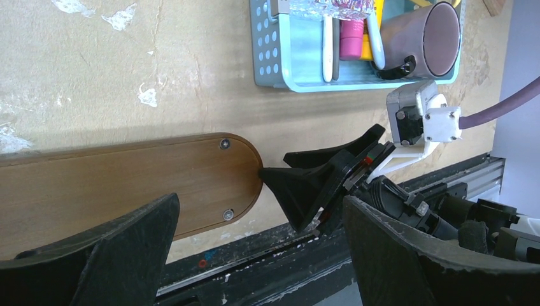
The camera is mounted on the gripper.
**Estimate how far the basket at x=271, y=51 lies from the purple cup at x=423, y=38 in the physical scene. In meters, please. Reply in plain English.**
The purple cup at x=423, y=38 and the basket at x=271, y=51 are 0.190 meters apart.

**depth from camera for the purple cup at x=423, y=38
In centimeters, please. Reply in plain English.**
The purple cup at x=423, y=38 appears at a camera distance of 32.0 centimeters.

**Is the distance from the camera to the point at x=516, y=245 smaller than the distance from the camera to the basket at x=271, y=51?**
Yes

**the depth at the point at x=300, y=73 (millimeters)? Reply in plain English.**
Measured from the camera, the point at x=300, y=73 is 344 millimeters away.

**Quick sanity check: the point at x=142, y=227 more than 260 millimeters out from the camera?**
No

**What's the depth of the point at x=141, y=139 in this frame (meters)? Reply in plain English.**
From the viewpoint of this photo, the point at x=141, y=139 is 0.266 meters away.

